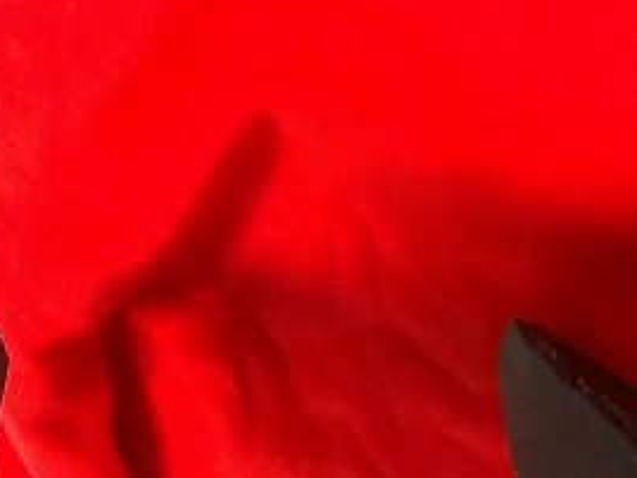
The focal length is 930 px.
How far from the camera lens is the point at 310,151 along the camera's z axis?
0.522 ft

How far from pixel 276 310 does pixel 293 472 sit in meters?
0.035

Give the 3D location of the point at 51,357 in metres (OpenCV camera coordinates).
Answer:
(-0.063, 0.028, 0.218)

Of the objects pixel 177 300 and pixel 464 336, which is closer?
pixel 464 336

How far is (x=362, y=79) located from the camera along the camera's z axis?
0.149 metres

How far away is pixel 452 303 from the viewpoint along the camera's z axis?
0.517 feet

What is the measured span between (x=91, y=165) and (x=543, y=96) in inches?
3.78

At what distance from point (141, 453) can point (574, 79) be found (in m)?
0.137

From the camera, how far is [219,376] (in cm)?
19.4

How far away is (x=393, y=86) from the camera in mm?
146

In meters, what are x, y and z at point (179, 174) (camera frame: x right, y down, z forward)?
(-0.027, -0.012, 0.177)

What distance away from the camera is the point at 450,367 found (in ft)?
0.537

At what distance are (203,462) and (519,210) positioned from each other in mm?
100

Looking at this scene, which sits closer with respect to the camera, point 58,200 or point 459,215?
point 459,215

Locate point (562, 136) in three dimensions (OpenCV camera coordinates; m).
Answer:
(0.035, -0.015, 0.134)

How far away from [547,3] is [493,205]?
3.2 centimetres

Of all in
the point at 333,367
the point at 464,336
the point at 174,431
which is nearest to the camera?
the point at 464,336

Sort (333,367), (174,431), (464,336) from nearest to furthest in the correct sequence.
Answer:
(464,336), (333,367), (174,431)

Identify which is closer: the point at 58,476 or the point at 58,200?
the point at 58,200

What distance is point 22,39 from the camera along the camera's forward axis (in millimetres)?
186

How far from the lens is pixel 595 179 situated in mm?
134

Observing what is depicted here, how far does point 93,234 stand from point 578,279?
10.2 centimetres

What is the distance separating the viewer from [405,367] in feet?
0.556
